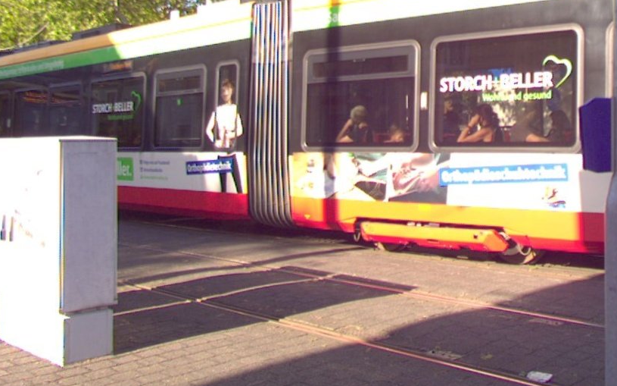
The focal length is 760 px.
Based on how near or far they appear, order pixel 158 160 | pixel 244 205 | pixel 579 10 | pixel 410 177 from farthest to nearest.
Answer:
1. pixel 158 160
2. pixel 244 205
3. pixel 410 177
4. pixel 579 10

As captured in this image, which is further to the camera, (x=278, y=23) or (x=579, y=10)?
(x=278, y=23)

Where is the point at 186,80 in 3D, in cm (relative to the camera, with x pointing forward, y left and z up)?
(1219, 186, 171)

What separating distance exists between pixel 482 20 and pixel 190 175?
18.3 ft

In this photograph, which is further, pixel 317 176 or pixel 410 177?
pixel 317 176

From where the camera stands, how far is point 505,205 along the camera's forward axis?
775 cm

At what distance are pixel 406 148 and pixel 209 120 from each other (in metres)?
7.71

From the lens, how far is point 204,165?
37.8 feet

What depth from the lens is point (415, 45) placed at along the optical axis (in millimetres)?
8598

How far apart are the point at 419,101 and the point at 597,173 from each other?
431 centimetres

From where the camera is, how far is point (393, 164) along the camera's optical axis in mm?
8725

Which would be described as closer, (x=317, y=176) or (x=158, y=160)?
(x=317, y=176)

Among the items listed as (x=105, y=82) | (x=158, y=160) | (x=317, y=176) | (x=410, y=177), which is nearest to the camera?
(x=410, y=177)

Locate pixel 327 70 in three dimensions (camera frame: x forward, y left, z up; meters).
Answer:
(9.71, -0.25, 1.52)

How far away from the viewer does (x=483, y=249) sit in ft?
26.1

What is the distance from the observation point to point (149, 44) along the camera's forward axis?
12.7 meters

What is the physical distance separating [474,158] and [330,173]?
2.11 meters

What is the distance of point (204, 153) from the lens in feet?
37.6

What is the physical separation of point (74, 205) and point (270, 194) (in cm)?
536

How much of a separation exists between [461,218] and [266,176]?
10.3 feet

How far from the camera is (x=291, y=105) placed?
10020mm

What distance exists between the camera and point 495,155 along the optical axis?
7.74 m

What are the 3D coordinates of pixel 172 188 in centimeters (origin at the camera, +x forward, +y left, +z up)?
(1218, 204, 8)
